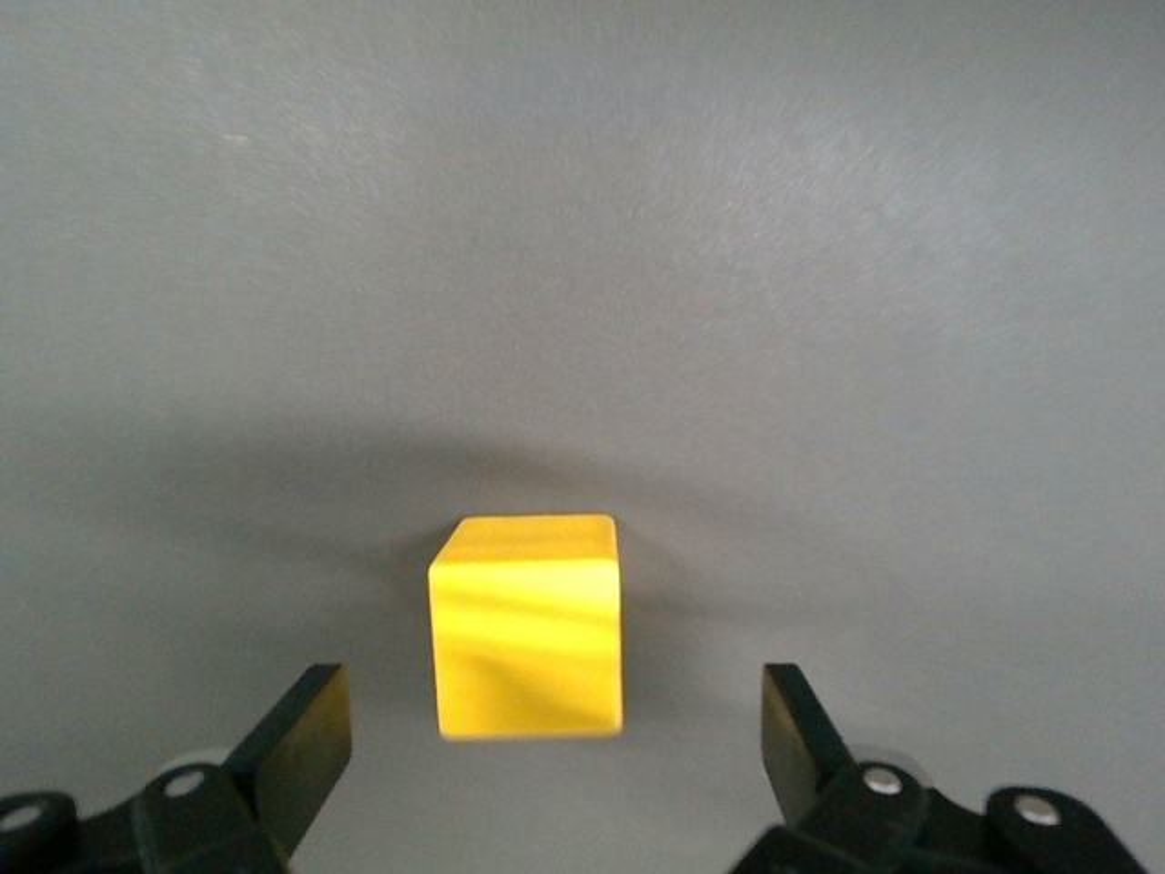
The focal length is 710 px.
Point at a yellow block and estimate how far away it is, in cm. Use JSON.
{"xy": [523, 587], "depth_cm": 17.8}
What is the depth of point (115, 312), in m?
0.218
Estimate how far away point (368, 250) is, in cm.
21.6
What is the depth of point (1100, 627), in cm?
23.5
